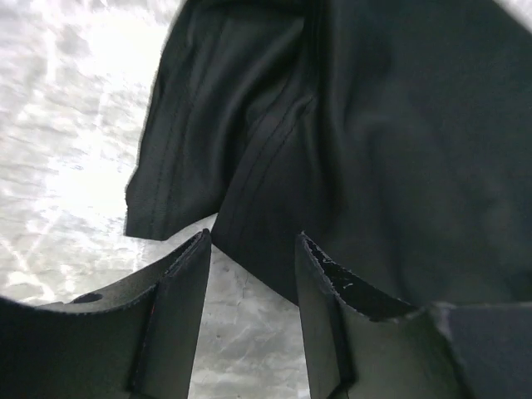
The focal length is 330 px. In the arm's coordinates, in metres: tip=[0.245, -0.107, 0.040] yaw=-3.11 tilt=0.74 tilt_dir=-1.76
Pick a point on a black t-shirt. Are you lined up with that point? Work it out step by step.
Black t-shirt: pixel (349, 150)
Going straight down, the gripper lands at: (244, 226)
Offset right in the image ≈ 0.055 m
Offset up in the image ≈ 0.041 m
Image right, in the arm's axes = (cos(yaw), sin(yaw)) = (cos(-3.11), sin(-3.11)) = (-1.000, -0.032)
Image up, in the arm's axes = (-sin(yaw), cos(yaw)) = (0.032, -1.000)
Move = offset right · image right + offset up · image up = 0.055 · (-1.000, -0.032) + 0.041 · (0.032, -1.000) = (-0.054, -0.043) m
Goal = tip + move = (0.245, -0.107) + (-0.054, -0.043) = (0.191, -0.150) m
Distance to move = √((-0.054)² + (-0.043)²) = 0.069 m
Lined up (within 0.02 m)? 0.069 ≥ 0.02, so no
